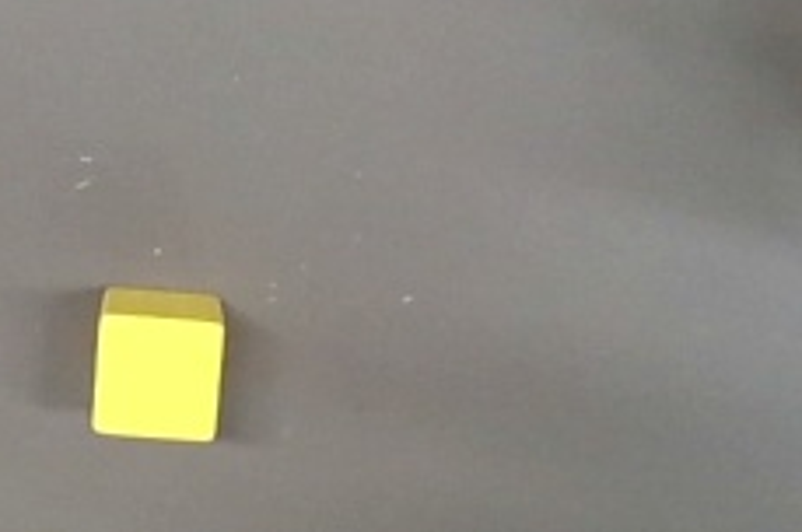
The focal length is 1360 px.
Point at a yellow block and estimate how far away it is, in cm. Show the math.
Position in the image: (159, 383)
Endpoints: (96, 360), (218, 370)
Size in the image = √((218 − 96)² + (370 − 360)²) = 122 px
Real size ≈ 4.9 cm
Depth = focal length × real size / size in the image = 1360 × 4.9 / 122 = 54.6 cm
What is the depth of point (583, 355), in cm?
59.5
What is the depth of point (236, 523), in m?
0.601
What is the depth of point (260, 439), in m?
0.597
